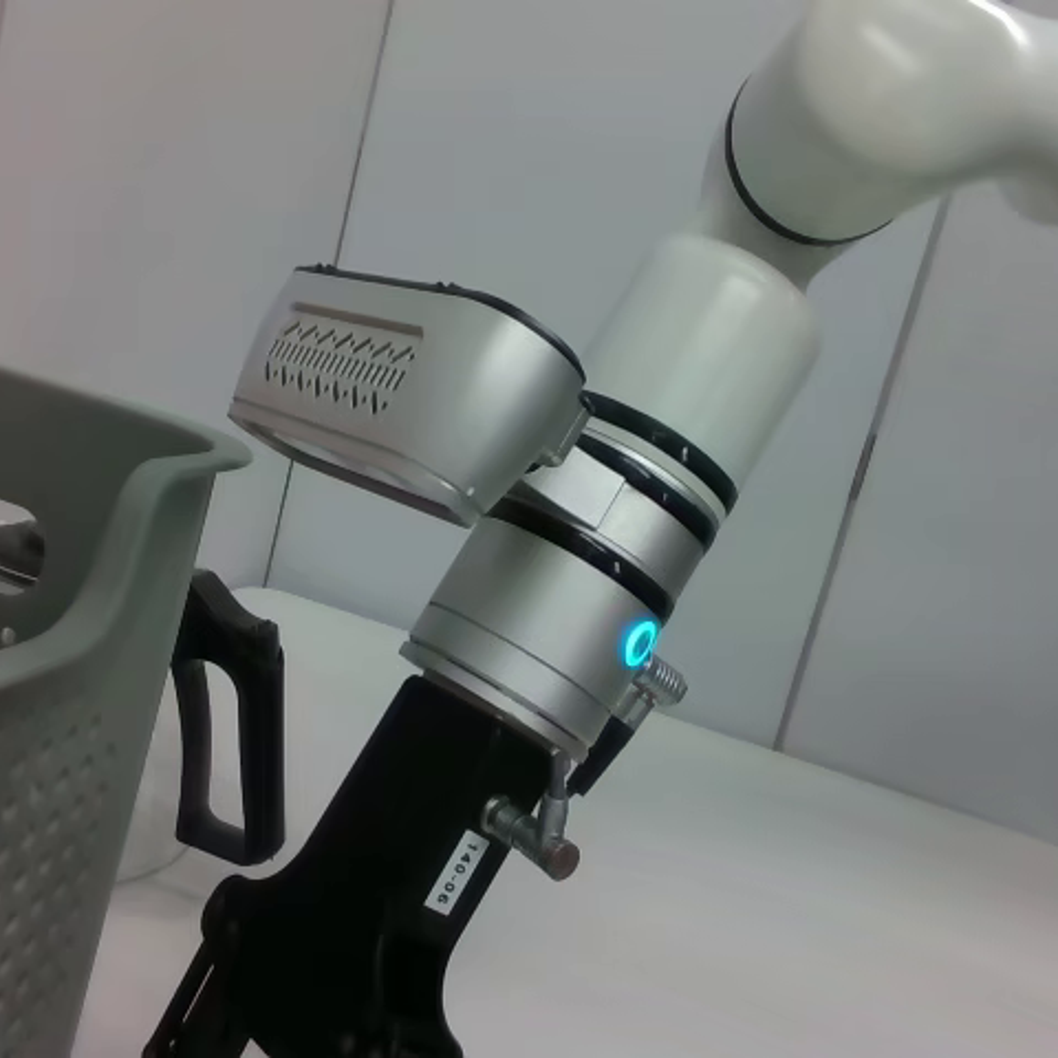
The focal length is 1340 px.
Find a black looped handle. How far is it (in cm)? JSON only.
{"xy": [223, 633], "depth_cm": 48.6}
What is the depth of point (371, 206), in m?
0.960
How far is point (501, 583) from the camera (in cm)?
34.9
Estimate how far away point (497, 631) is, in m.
0.344
